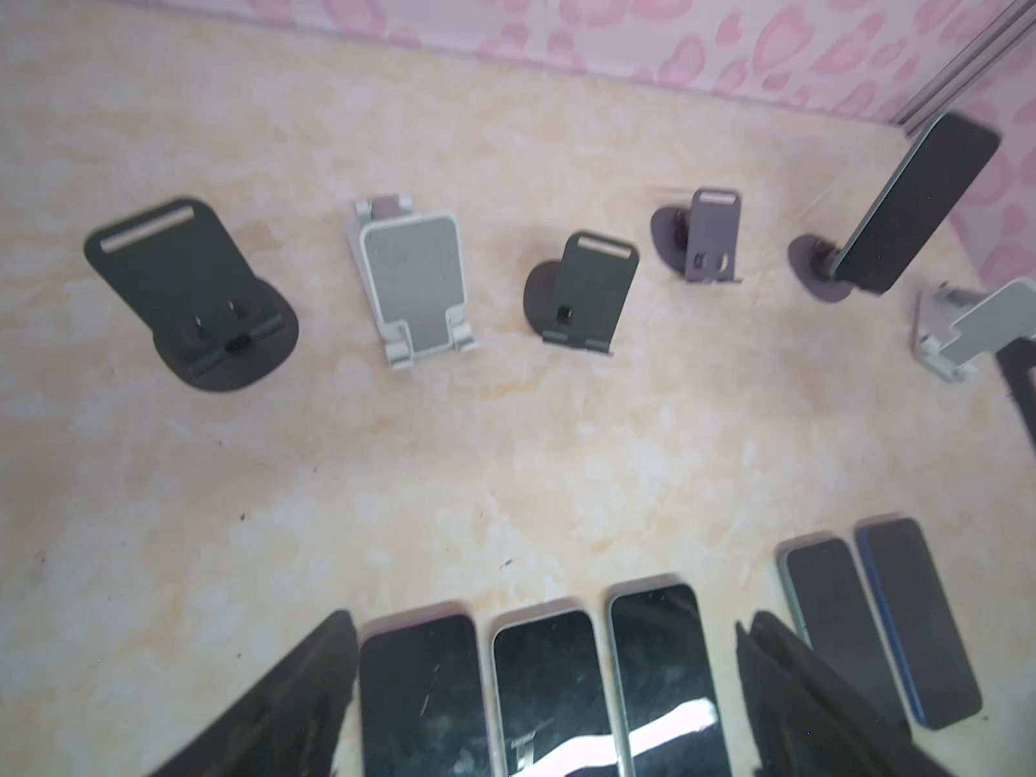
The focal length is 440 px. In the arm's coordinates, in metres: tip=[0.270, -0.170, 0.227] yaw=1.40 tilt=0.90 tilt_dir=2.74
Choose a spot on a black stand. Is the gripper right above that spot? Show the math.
Black stand: at (225, 327)
Going straight down, the gripper lands at: (452, 605)
Error right in the picture ≈ -0.150 m
Error up in the picture ≈ 0.146 m
Picture right, in the arm's axes = (cos(yaw), sin(yaw)) = (cos(1.40), sin(1.40)) = (0.170, 0.985)
Picture up, in the arm's axes = (-sin(yaw), cos(yaw)) = (-0.985, 0.170)
Move = error right * picture right + error up * picture up = -0.150 * (0.170, 0.985) + 0.146 * (-0.985, 0.170) = (-0.169, -0.123) m
Goal = tip + move = (0.270, -0.170) + (-0.169, -0.123) = (0.101, -0.293) m
Distance to move = sqrt((-0.169)^2 + (-0.123)^2) = 0.209 m
Lined up (within 0.02 m)? 0.209 >= 0.02, so no
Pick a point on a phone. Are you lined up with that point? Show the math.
Phone: at (924, 638)
Going straight down, the gripper lands at: (452, 605)
Error right in the picture ≈ 0.392 m
Error up in the picture ≈ -0.030 m
Picture right, in the arm's axes = (cos(yaw), sin(yaw)) = (cos(1.40), sin(1.40)) = (0.170, 0.985)
Picture up, in the arm's axes = (-sin(yaw), cos(yaw)) = (-0.985, 0.170)
Move = error right * picture right + error up * picture up = 0.392 * (0.170, 0.985) + (-0.030) * (-0.985, 0.170) = (0.096, 0.381) m
Goal = tip + move = (0.270, -0.170) + (0.096, 0.381) = (0.366, 0.211) m
Distance to move = sqrt(0.096^2 + 0.381^2) = 0.393 m
Lined up (within 0.02 m)? 0.393 >= 0.02, so no
